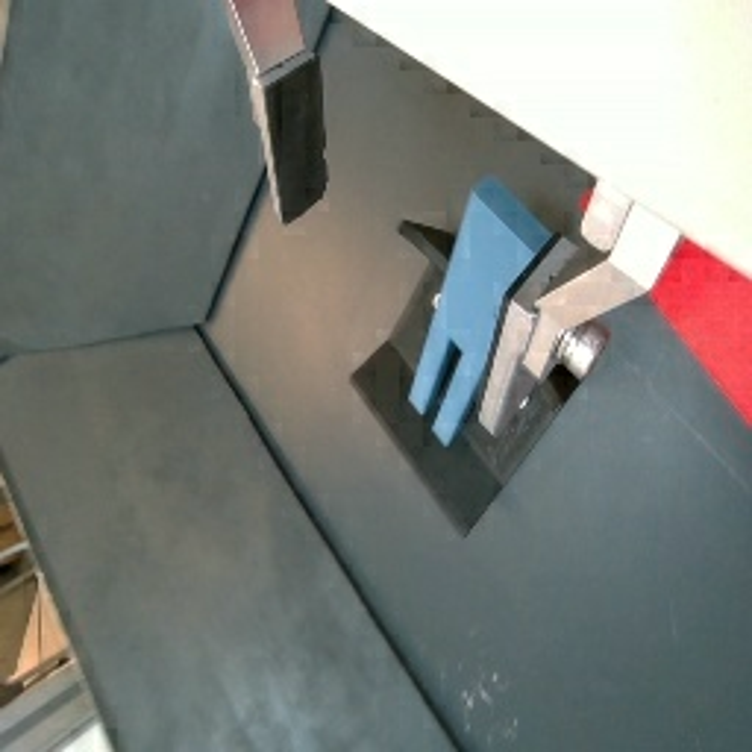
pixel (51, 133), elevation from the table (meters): 0.12
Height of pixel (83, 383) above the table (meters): 0.08
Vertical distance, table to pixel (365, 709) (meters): 0.04
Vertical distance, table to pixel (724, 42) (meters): 0.26
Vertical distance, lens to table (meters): 0.32
